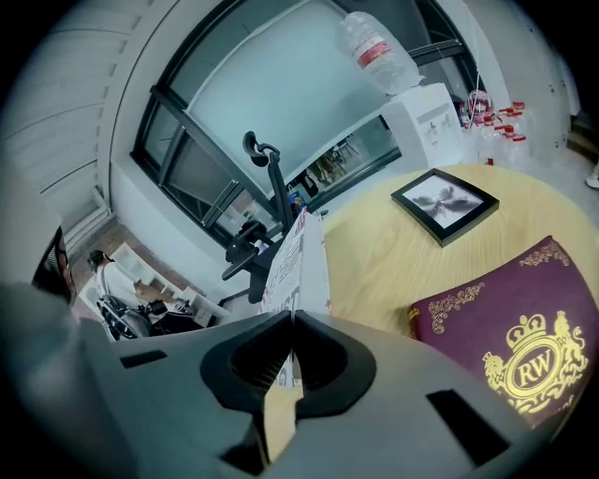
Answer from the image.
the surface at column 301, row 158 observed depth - 113.0cm
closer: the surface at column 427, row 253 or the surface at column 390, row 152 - The surface at column 427, row 253
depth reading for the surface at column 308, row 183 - 140.6cm
